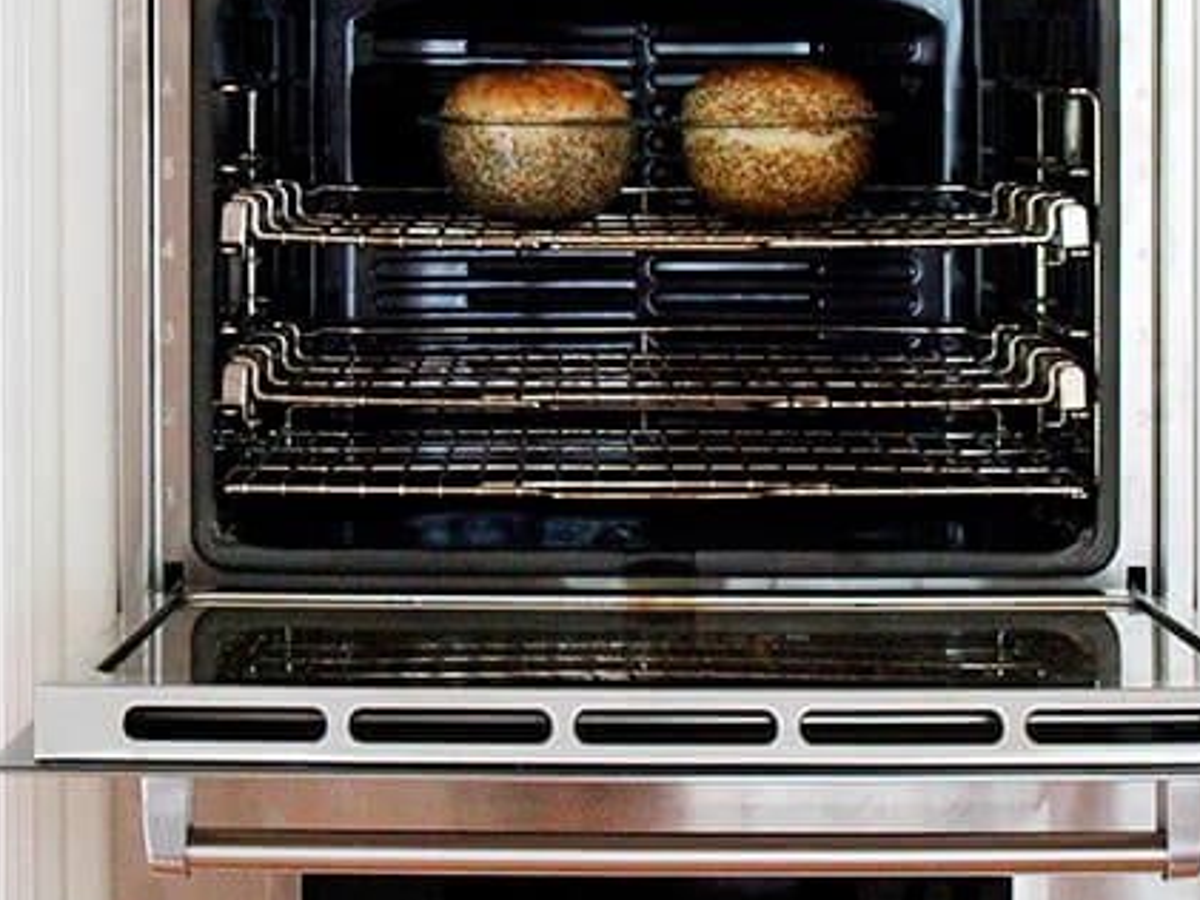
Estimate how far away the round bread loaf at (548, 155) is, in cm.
164.1
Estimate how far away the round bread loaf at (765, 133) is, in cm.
165.2
